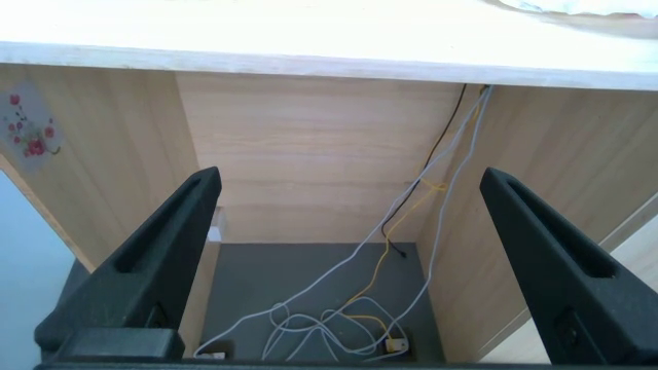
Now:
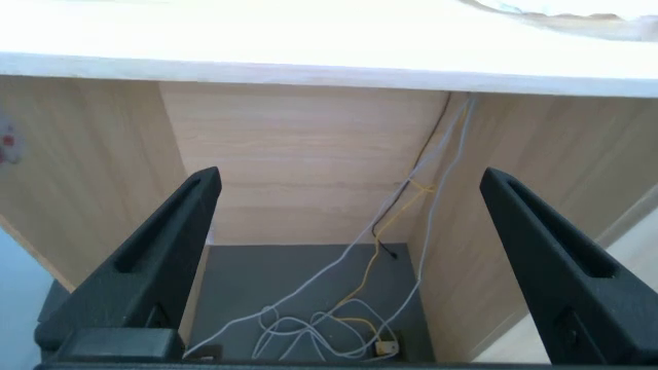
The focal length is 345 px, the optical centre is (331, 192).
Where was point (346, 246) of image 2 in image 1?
[357, 244]
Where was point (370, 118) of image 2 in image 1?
[383, 117]
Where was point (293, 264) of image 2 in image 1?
[303, 262]
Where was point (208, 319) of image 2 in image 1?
[220, 315]
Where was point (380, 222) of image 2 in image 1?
[390, 221]
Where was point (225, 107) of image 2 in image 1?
[241, 105]
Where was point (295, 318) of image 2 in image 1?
[306, 315]
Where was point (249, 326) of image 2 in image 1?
[260, 322]
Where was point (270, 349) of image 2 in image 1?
[281, 346]
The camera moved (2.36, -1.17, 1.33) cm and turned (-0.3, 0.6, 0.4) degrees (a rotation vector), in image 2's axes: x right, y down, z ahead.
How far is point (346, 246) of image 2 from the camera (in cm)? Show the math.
Match in image 1: (357, 244)
Lens distortion: small
Without the rotation = (357, 244) rotated by (0.3, -0.6, -0.4) degrees = (354, 242)
Parallax in x = 354 - 346 = 8 px, too small to triangulate
Estimated depth ≈ 125.2 cm
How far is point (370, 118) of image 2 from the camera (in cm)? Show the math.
Match in image 1: (383, 117)
Lens distortion: small
Without the rotation = (383, 117) rotated by (0.3, -0.6, -0.4) degrees = (379, 115)
Parallax in x = 379 - 370 = 9 px, too small to triangulate
Estimated depth ≈ 87.1 cm
